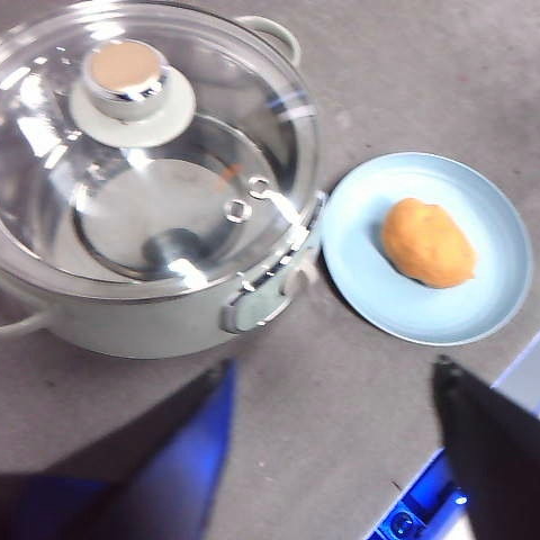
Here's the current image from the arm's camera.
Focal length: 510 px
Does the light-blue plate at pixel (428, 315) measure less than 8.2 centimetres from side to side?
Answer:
no
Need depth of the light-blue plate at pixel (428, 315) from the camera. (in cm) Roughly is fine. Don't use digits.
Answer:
forty-six centimetres
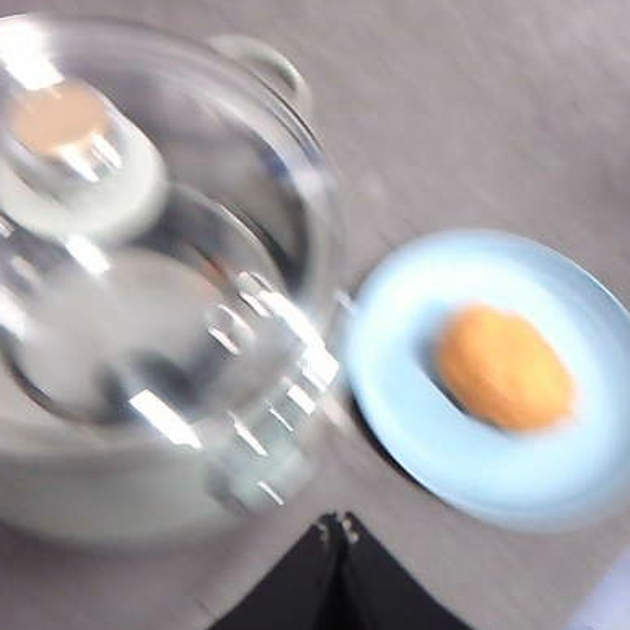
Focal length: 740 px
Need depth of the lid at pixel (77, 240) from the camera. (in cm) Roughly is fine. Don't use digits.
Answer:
thirty-two centimetres
